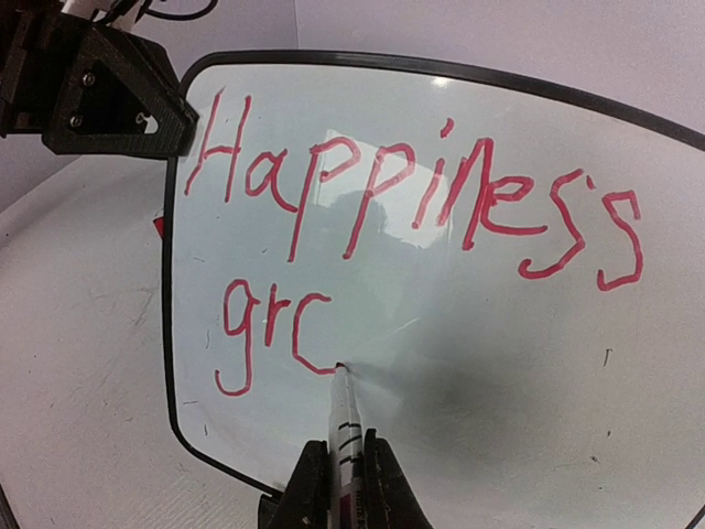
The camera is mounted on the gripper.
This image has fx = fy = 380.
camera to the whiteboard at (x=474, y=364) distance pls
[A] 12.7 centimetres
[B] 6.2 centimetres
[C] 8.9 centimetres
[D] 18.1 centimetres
[A] 12.7 centimetres
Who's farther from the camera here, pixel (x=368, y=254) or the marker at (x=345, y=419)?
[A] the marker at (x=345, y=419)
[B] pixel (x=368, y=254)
[B] pixel (x=368, y=254)
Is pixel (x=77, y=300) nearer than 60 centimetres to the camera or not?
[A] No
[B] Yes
[B] Yes
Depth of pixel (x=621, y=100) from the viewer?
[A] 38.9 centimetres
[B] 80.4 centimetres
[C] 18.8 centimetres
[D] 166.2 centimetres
[A] 38.9 centimetres
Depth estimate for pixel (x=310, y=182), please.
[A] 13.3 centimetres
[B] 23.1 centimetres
[A] 13.3 centimetres
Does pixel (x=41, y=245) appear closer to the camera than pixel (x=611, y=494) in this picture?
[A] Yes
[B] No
[B] No
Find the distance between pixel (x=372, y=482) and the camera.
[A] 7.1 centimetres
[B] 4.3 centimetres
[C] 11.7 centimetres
[A] 7.1 centimetres
